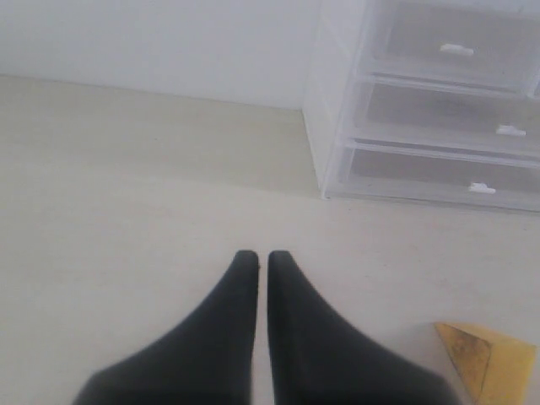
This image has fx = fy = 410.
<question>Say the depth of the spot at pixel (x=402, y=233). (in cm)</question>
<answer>44.5 centimeters</answer>
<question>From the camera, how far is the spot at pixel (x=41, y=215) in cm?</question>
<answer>40.0 centimeters</answer>
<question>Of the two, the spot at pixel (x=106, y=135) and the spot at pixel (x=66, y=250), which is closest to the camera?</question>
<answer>The spot at pixel (x=66, y=250)</answer>
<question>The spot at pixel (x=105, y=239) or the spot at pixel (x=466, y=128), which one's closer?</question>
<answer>The spot at pixel (x=105, y=239)</answer>
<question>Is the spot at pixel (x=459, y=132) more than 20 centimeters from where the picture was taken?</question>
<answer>Yes</answer>
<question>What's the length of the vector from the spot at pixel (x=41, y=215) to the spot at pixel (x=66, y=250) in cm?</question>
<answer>5.9 centimeters</answer>
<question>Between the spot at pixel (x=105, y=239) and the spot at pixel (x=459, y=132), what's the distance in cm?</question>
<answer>38.0 centimeters</answer>
